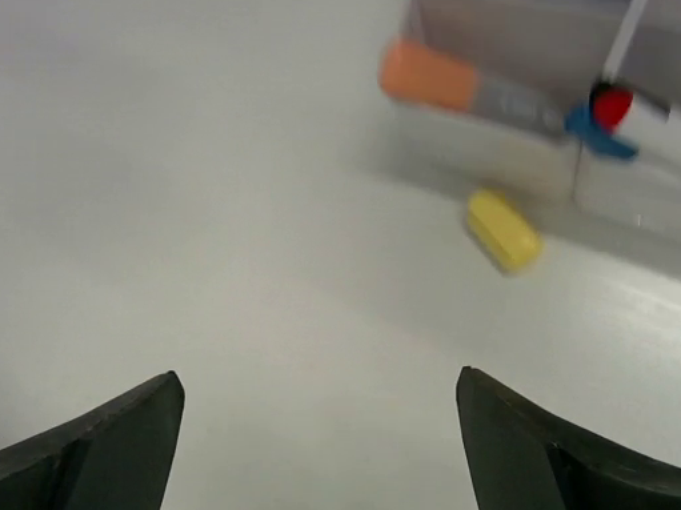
1. Judging by the image, how wide do you think the yellow cap at (511, 240) is? No need to be exact.
~24 millimetres
2. Compare the depth of the orange eraser at (419, 76) and the yellow cap at (511, 240); which is closer to the camera?
The orange eraser
3. What would the yellow cap at (511, 240) measure tip to tip? No need to be exact.
~47 millimetres
4. Tell me the actual length of the orange eraser at (419, 76). No need to be exact.
~45 millimetres
